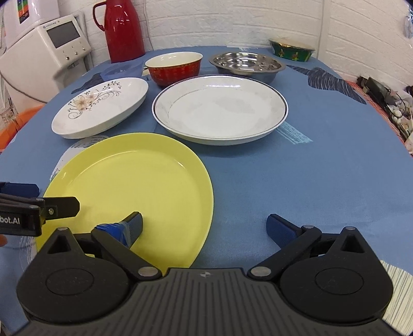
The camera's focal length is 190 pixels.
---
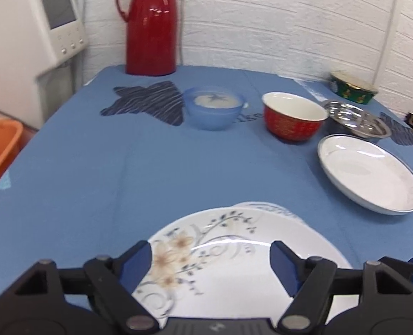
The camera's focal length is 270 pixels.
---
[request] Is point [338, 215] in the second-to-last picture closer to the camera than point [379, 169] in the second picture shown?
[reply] yes
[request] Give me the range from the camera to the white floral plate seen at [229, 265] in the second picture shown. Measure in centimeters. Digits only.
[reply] 20.9
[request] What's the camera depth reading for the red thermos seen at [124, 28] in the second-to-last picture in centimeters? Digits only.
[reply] 48.7
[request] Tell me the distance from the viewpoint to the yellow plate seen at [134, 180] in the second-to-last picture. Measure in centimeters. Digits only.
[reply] 18.5
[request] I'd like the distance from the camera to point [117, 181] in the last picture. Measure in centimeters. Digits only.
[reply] 29.5
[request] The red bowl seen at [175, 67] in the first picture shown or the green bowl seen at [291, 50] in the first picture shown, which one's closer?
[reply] red bowl
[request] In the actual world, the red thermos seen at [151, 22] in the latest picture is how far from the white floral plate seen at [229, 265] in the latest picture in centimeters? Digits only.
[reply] 58.0
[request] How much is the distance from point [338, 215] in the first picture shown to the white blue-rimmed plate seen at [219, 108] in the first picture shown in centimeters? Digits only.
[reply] 20.5
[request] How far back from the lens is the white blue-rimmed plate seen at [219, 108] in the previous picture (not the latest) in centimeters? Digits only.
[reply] 26.6
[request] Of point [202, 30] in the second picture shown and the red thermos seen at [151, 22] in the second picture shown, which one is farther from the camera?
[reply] point [202, 30] in the second picture shown
